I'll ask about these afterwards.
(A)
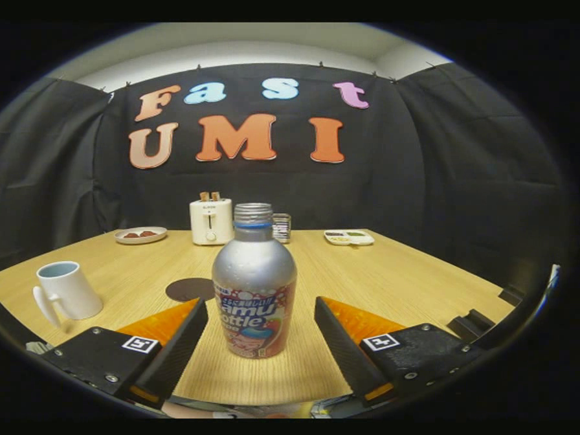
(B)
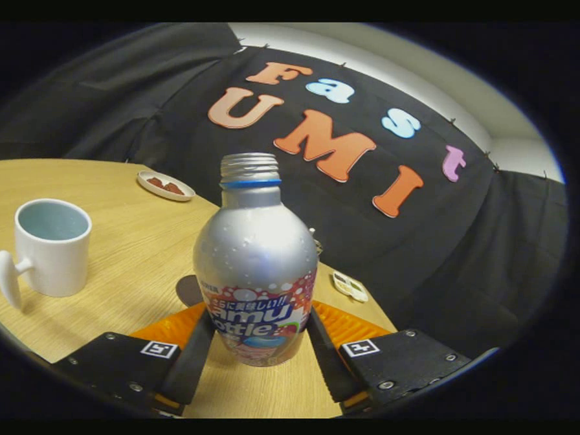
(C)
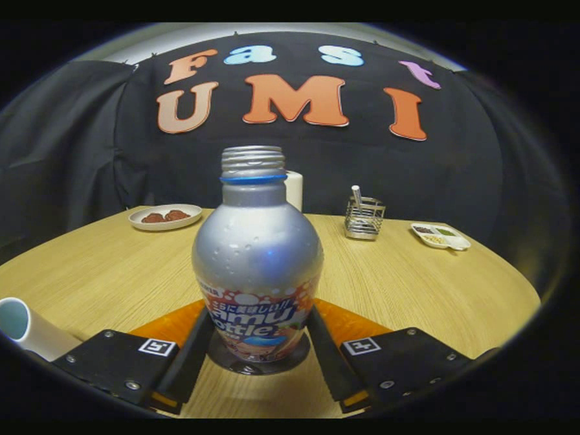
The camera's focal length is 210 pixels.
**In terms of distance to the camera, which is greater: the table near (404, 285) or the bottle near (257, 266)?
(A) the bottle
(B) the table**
(B) the table

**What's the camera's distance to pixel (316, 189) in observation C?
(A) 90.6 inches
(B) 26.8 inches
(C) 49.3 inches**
(B) 26.8 inches

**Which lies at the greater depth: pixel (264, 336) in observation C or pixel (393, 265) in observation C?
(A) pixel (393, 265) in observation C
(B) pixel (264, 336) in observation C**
(A) pixel (393, 265) in observation C

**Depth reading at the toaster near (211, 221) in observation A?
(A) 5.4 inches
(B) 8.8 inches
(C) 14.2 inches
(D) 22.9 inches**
(D) 22.9 inches

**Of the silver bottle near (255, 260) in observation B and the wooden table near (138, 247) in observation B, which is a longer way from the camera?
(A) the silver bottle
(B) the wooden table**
(B) the wooden table

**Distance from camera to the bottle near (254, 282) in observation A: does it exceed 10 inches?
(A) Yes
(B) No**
(B) No

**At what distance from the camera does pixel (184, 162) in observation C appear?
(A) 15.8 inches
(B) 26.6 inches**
(B) 26.6 inches

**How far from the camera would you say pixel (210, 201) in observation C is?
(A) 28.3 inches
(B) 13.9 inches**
(A) 28.3 inches

